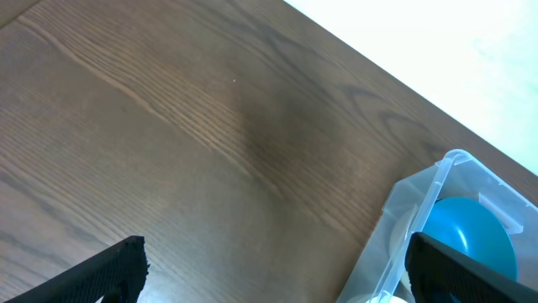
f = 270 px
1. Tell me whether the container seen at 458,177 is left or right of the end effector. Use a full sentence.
Aligning the TCP with the container seen at 458,177 requires a shift to the right.
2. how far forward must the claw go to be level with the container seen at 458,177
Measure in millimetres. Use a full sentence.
In the pointing direction, the distance still to close between the jaws and the container seen at 458,177 is 278mm.
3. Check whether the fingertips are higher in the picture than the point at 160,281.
Yes.
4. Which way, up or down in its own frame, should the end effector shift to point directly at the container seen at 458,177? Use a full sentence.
In the gripper's own frame, the vertical direction toward the container seen at 458,177 is down.
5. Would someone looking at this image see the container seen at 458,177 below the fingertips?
No.
